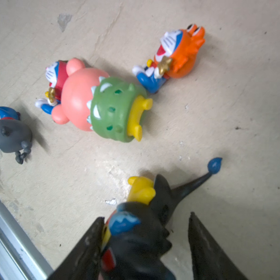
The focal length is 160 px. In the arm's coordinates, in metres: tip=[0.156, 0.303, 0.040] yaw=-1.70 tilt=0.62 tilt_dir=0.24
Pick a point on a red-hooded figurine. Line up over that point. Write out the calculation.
Red-hooded figurine: pixel (55, 75)
Going straight down, the gripper lands at: (155, 211)
Offset right in the image ~ -0.069 m
Offset up in the image ~ 0.097 m
Image right, in the arm's axes = (cos(yaw), sin(yaw)) = (cos(-1.70), sin(-1.70)) = (-0.129, -0.992)
Image up, in the arm's axes = (-sin(yaw), cos(yaw)) = (0.992, -0.129)
Move = offset right * image right + offset up * image up = -0.069 * (-0.129, -0.992) + 0.097 * (0.992, -0.129) = (0.105, 0.056) m
New position = tip + move = (0.156, 0.303) + (0.105, 0.056) = (0.261, 0.359) m
Distance to move = sqrt(0.105**2 + 0.056**2) = 0.119 m
Lined up already (within 0.02 m)? 0.119 >= 0.02, so no
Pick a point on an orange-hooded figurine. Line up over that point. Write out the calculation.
Orange-hooded figurine: pixel (178, 53)
Going straight down, the gripper lands at: (155, 211)
Offset right in the image ~ 0.022 m
Offset up in the image ~ 0.099 m
Image right, in the arm's axes = (cos(yaw), sin(yaw)) = (cos(-1.70), sin(-1.70)) = (-0.129, -0.992)
Image up, in the arm's axes = (-sin(yaw), cos(yaw)) = (0.992, -0.129)
Move = offset right * image right + offset up * image up = 0.022 * (-0.129, -0.992) + 0.099 * (0.992, -0.129) = (0.095, -0.035) m
New position = tip + move = (0.156, 0.303) + (0.095, -0.035) = (0.251, 0.268) m
Distance to move = sqrt(0.095**2 + (-0.035)**2) = 0.101 m
Lined up already (within 0.02 m)? 0.101 >= 0.02, so no
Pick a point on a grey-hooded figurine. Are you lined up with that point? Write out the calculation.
Grey-hooded figurine: pixel (8, 135)
Going straight down, the gripper lands at: (155, 211)
Offset right in the image ~ -0.117 m
Offset up in the image ~ 0.056 m
Image right, in the arm's axes = (cos(yaw), sin(yaw)) = (cos(-1.70), sin(-1.70)) = (-0.129, -0.992)
Image up, in the arm's axes = (-sin(yaw), cos(yaw)) = (0.992, -0.129)
Move = offset right * image right + offset up * image up = -0.117 * (-0.129, -0.992) + 0.056 * (0.992, -0.129) = (0.071, 0.109) m
New position = tip + move = (0.156, 0.303) + (0.071, 0.109) = (0.227, 0.412) m
Distance to move = sqrt(0.071**2 + 0.109**2) = 0.130 m
Lined up (within 0.02 m)? 0.130 >= 0.02, so no
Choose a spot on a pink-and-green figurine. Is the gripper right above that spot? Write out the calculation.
Pink-and-green figurine: pixel (95, 104)
Going straight down, the gripper lands at: (155, 211)
Offset right in the image ~ -0.027 m
Offset up in the image ~ 0.069 m
Image right, in the arm's axes = (cos(yaw), sin(yaw)) = (cos(-1.70), sin(-1.70)) = (-0.129, -0.992)
Image up, in the arm's axes = (-sin(yaw), cos(yaw)) = (0.992, -0.129)
Move = offset right * image right + offset up * image up = -0.027 * (-0.129, -0.992) + 0.069 * (0.992, -0.129) = (0.072, 0.018) m
New position = tip + move = (0.156, 0.303) + (0.072, 0.018) = (0.228, 0.321) m
Distance to move = sqrt(0.072**2 + 0.018**2) = 0.074 m
Lined up (within 0.02 m)? 0.074 >= 0.02, so no
